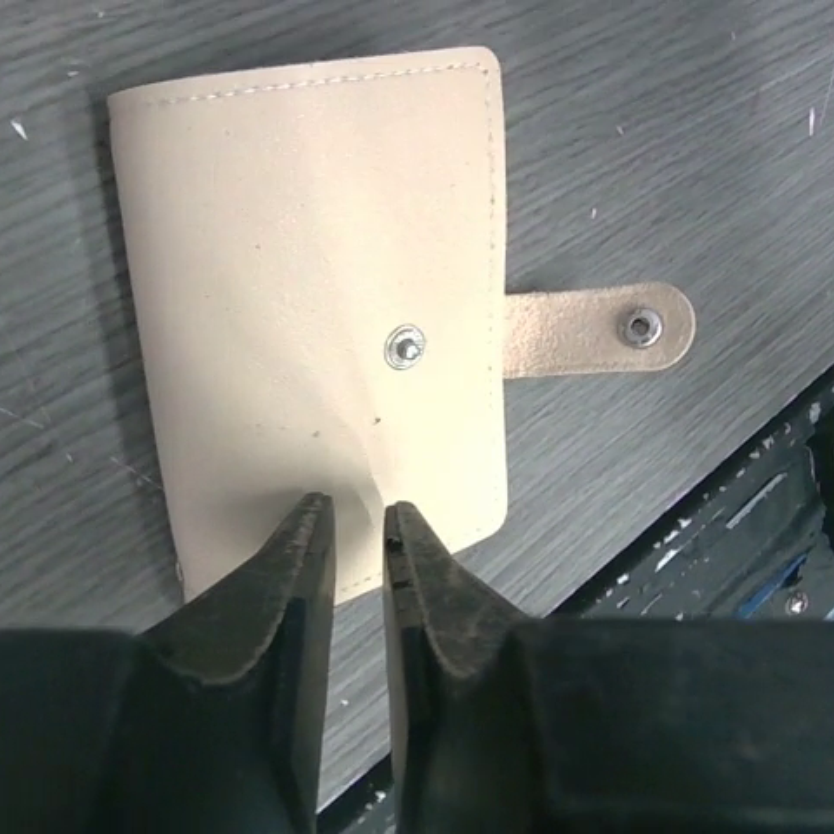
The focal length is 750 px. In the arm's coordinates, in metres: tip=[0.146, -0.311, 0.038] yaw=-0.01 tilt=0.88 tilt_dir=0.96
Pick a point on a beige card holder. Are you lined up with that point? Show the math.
Beige card holder: pixel (337, 337)
Spot straight below the gripper: (344, 507)
Offset right in the picture ~ -0.003 m
Offset up in the picture ~ 0.034 m
Picture right, in the arm's axes = (cos(yaw), sin(yaw)) = (cos(-0.01), sin(-0.01)) = (1.000, -0.010)
Picture up, in the arm's axes = (-sin(yaw), cos(yaw)) = (0.010, 1.000)
Move = offset right * picture right + offset up * picture up = -0.003 * (1.000, -0.010) + 0.034 * (0.010, 1.000) = (-0.003, 0.034) m
Goal = tip + move = (0.146, -0.311) + (-0.003, 0.034) = (0.143, -0.277) m
Distance to move = sqrt((-0.003)**2 + 0.034**2) = 0.034 m
Lined up (within 0.02 m)? 0.034 >= 0.02, so no
